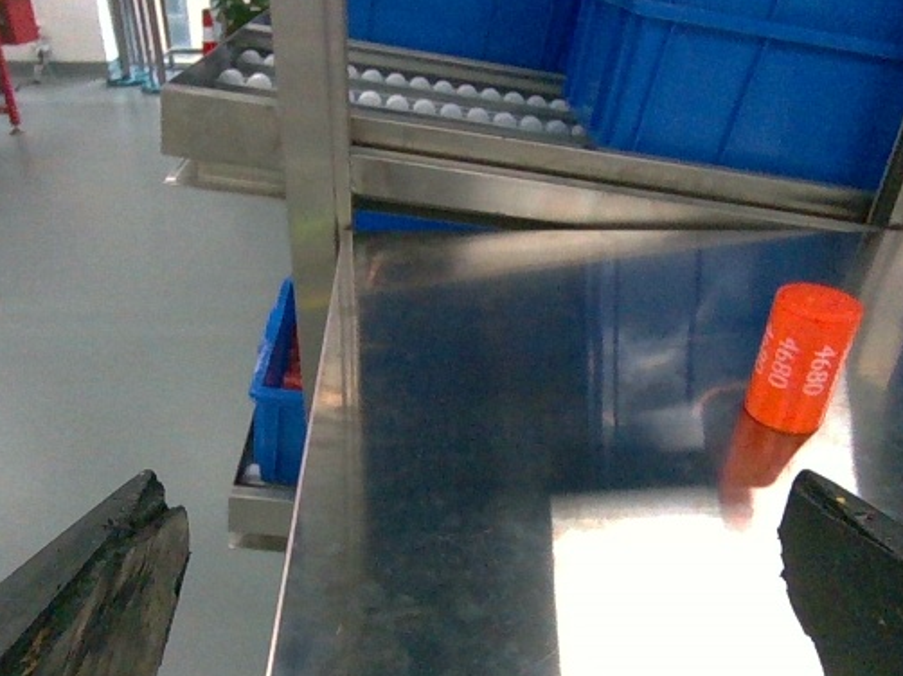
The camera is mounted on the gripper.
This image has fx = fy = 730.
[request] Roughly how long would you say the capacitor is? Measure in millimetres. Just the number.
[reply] 95
